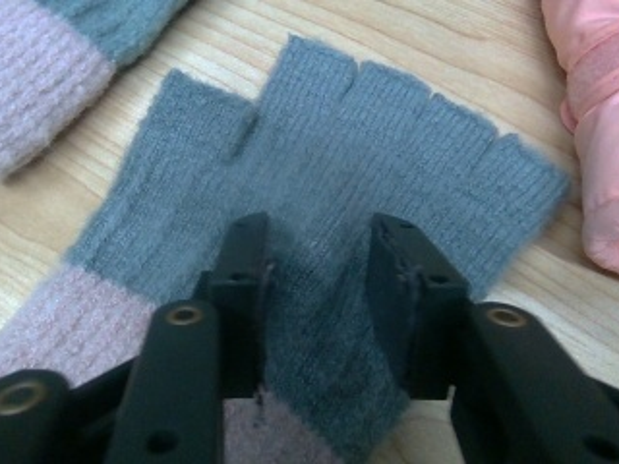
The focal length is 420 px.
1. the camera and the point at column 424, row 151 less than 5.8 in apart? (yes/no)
yes
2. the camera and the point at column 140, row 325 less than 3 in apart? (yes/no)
no
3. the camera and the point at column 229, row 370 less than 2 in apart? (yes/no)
no
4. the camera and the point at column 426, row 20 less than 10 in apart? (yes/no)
yes
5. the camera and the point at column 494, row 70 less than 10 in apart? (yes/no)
yes
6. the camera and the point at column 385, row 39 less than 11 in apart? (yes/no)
yes
